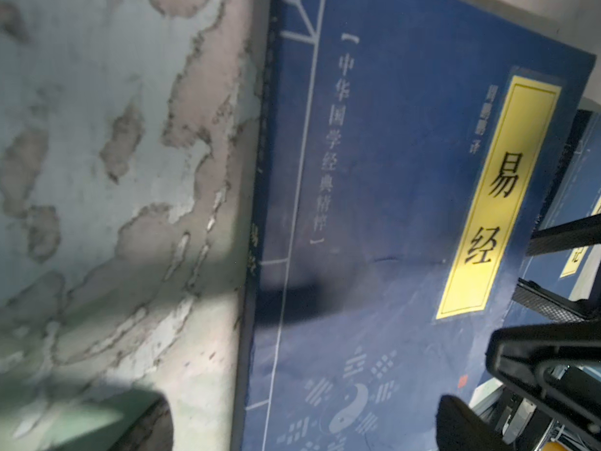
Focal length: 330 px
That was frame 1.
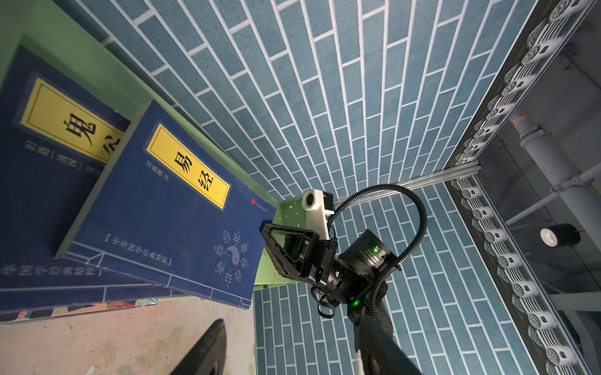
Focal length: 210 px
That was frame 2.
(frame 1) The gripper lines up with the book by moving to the right.
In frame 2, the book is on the left.
